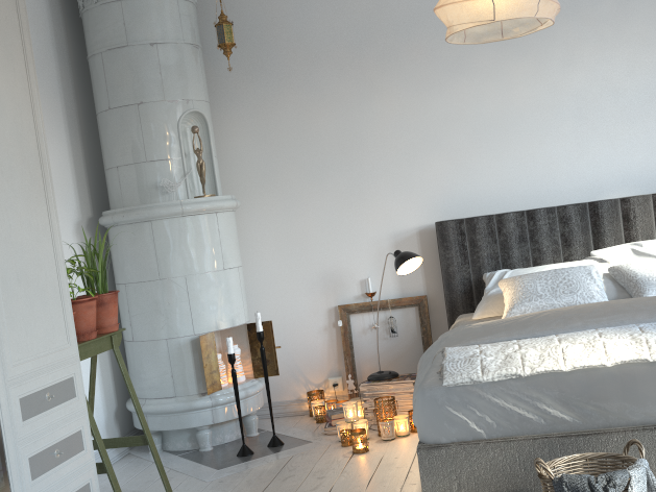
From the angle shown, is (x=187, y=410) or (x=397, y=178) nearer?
(x=187, y=410)

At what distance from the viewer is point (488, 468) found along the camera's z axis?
10.4 feet

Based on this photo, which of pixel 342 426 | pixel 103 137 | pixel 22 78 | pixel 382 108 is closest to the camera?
pixel 22 78

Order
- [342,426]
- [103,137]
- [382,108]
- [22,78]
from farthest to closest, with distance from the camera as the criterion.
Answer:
[382,108] → [103,137] → [342,426] → [22,78]

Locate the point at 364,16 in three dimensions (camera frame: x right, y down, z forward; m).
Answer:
(0.21, -1.32, 5.36)

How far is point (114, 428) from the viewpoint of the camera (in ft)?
16.9

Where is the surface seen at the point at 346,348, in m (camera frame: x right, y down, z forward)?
(0.11, 0.61, 5.43)

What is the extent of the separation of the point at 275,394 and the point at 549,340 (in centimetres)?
258

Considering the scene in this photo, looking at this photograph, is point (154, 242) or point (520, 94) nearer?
point (154, 242)

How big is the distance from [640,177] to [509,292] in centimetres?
119

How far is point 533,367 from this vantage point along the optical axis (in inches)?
123

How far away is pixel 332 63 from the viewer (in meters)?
5.41

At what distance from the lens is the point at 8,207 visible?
3.01 metres

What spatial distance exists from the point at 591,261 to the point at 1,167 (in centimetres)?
306

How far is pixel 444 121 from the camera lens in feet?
17.4

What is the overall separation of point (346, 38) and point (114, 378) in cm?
236

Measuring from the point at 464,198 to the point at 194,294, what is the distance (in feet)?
5.35

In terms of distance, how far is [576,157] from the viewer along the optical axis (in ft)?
16.9

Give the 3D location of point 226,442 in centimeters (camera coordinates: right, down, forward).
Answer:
(-55, 107, 505)

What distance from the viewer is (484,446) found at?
3157mm

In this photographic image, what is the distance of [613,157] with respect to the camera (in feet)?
16.8

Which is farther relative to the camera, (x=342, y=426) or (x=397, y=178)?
(x=397, y=178)

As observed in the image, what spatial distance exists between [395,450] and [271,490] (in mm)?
689
